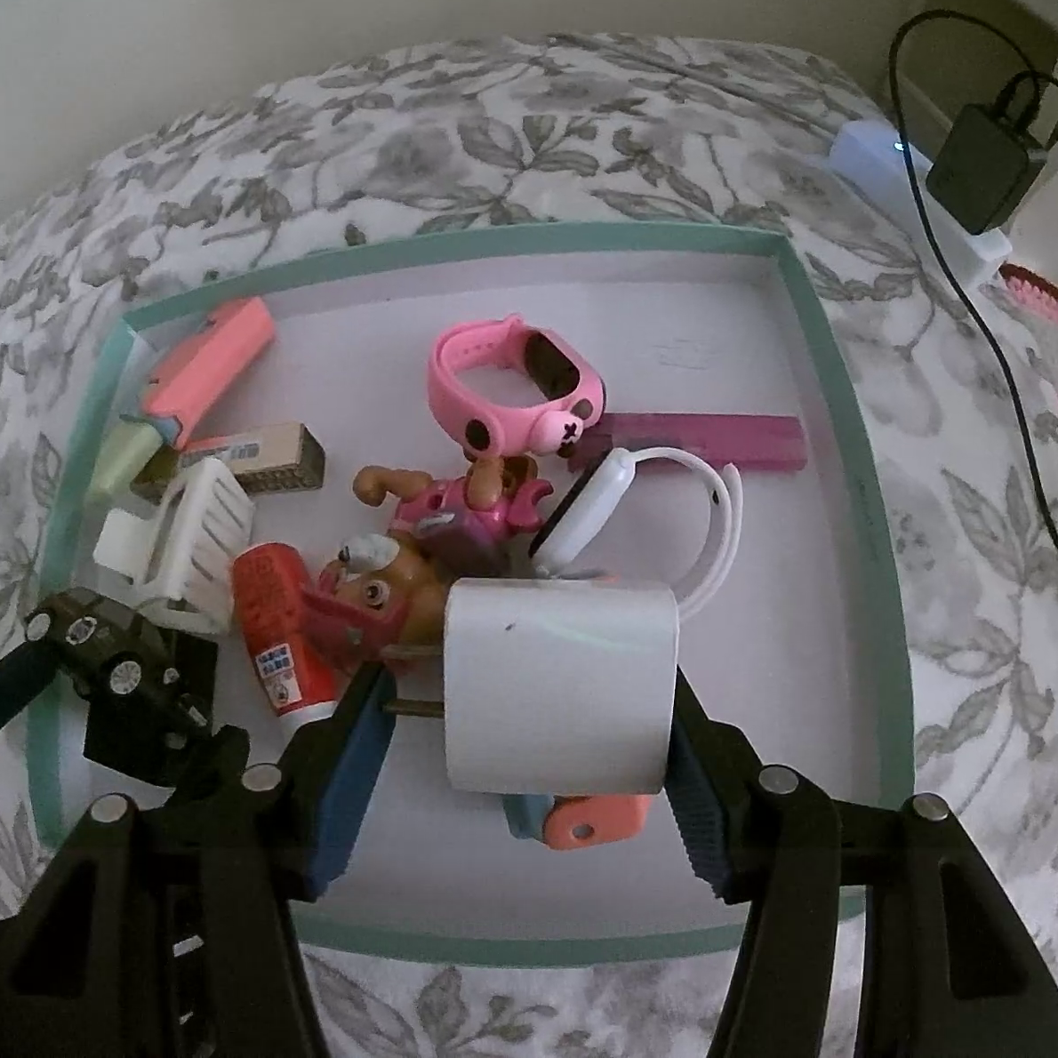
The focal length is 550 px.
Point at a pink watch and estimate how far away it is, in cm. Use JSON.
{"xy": [491, 429], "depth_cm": 13.4}
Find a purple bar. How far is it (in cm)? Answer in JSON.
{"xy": [723, 437], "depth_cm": 16.6}
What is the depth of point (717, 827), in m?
0.069
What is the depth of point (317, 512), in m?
0.180
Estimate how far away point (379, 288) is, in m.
0.201
